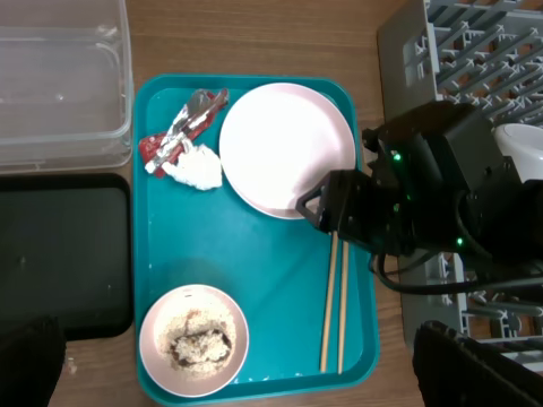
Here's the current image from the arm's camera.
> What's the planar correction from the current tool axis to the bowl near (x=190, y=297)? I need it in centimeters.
Left: 5.9 cm, down: 21.6 cm.
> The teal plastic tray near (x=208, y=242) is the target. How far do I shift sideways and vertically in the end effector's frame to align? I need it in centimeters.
Left: 4.1 cm, down: 17.8 cm.
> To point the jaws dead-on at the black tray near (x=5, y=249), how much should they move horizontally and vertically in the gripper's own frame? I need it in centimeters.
Left: 27.9 cm, down: 16.5 cm.
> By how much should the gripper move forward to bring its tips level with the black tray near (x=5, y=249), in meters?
0.292 m.
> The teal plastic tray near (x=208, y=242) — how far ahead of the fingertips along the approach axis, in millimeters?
331 mm.
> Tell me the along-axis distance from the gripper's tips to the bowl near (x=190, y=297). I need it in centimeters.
26.9 cm.
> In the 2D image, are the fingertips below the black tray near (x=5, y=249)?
Yes.
